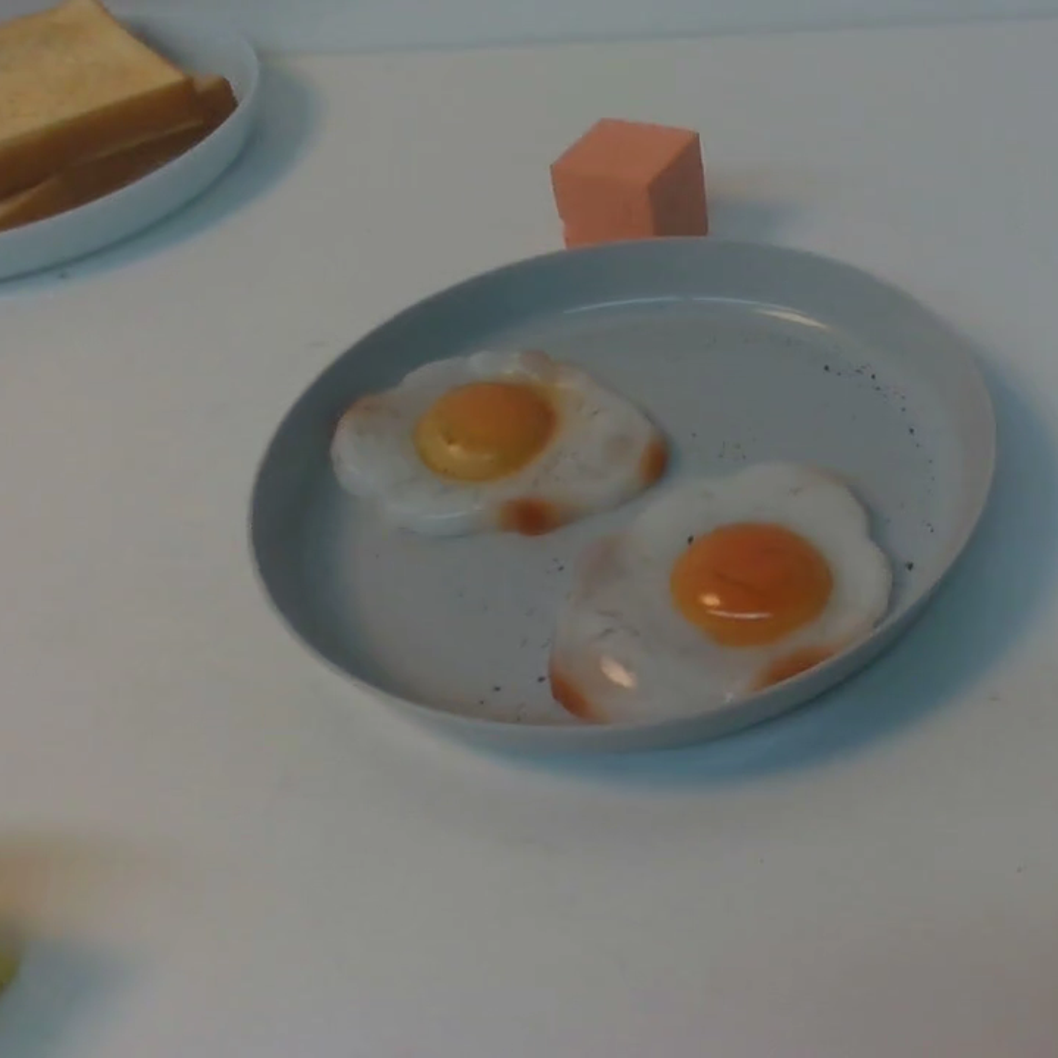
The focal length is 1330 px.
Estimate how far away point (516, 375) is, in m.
0.376
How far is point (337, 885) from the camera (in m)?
0.273
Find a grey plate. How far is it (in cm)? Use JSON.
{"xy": [781, 357], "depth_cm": 37.9}
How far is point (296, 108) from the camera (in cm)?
54.0
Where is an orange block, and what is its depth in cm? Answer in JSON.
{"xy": [631, 171], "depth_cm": 40.0}
